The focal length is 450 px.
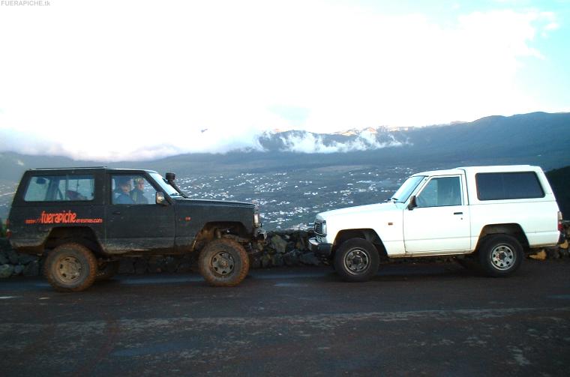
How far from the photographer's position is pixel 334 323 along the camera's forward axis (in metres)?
5.56

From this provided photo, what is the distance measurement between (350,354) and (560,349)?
2.10m

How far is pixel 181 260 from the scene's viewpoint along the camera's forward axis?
9.96m

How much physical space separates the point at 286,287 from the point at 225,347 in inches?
122

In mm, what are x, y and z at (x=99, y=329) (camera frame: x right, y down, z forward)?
(-2290, 1739, 5582)

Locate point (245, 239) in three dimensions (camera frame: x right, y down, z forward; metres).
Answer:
(-0.73, 0.94, 8.35)

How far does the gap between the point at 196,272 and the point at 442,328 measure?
19.2ft

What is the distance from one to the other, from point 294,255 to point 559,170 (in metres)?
36.5

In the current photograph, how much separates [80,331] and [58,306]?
5.50 ft

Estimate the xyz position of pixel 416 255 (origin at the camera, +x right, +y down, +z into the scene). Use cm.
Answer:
(240, 123, 824)

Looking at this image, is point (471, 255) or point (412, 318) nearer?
point (412, 318)

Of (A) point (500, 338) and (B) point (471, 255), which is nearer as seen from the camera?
(A) point (500, 338)

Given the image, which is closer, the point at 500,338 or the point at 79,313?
the point at 500,338

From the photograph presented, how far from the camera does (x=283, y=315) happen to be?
5965 mm

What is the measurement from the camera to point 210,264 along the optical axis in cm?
799

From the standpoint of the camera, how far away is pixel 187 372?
4164 mm

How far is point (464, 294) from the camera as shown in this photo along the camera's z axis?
274 inches

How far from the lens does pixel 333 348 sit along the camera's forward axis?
15.5ft

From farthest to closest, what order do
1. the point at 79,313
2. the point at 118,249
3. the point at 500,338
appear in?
1. the point at 118,249
2. the point at 79,313
3. the point at 500,338

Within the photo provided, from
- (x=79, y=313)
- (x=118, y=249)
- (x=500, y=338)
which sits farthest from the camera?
(x=118, y=249)

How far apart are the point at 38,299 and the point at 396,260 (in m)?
6.79

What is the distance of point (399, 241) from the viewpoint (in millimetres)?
8148

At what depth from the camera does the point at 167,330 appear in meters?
5.44
